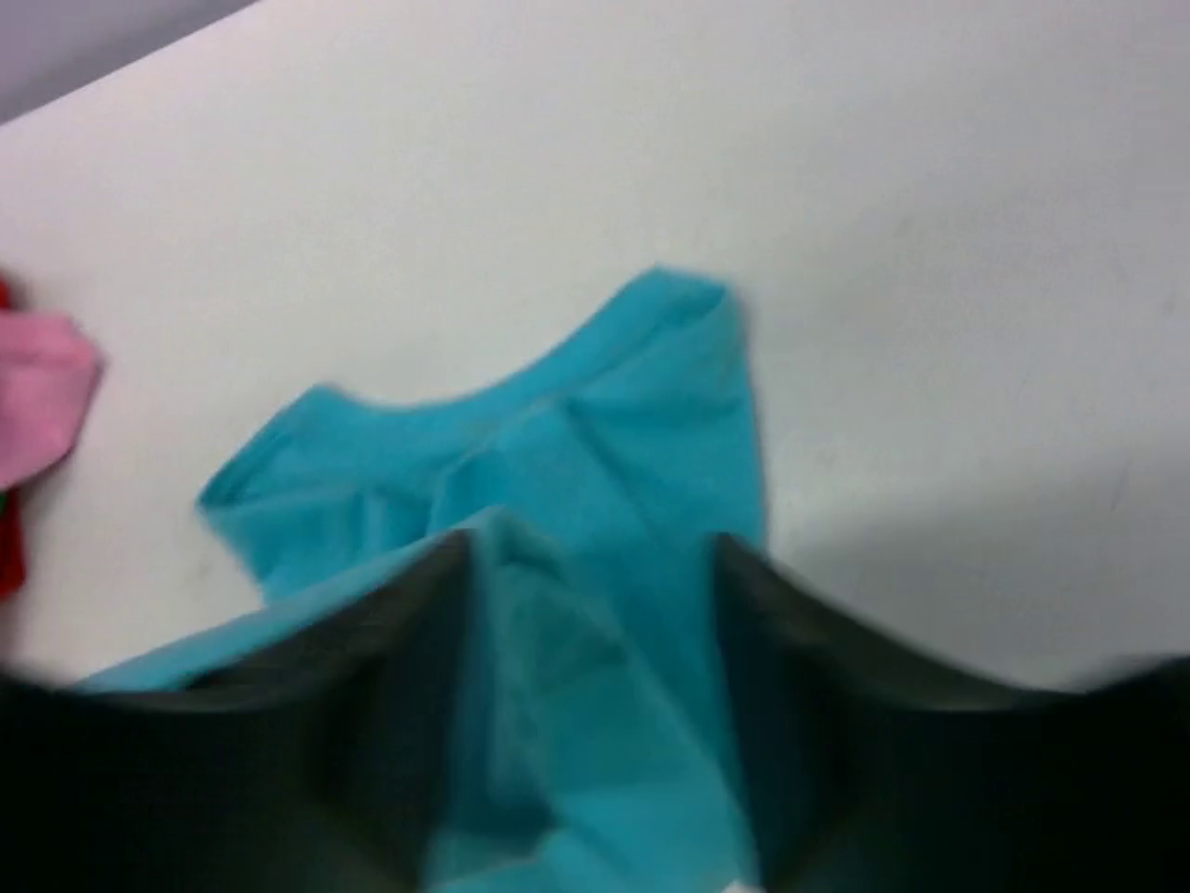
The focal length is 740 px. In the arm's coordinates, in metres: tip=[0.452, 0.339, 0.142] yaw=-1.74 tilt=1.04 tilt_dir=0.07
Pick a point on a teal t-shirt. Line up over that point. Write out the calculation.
Teal t-shirt: pixel (616, 428)
Going straight down, the gripper lands at: (710, 537)
Error right in the picture ≈ -0.031 m
Error up in the picture ≈ 0.040 m
Picture right, in the arm's axes = (cos(yaw), sin(yaw)) = (cos(-1.74), sin(-1.74)) = (-0.168, -0.986)
Picture up, in the arm's axes = (-sin(yaw), cos(yaw)) = (0.986, -0.168)
Move = error right × picture right + error up × picture up = -0.031 × (-0.168, -0.986) + 0.040 × (0.986, -0.168) = (0.045, 0.024) m
New position = tip + move = (0.452, 0.339) + (0.045, 0.024) = (0.497, 0.363) m
Length of the move = √(0.045² + 0.024²) = 0.051 m
Lined up before the move (within 0.02 m)? 0.051 ≥ 0.02, so no
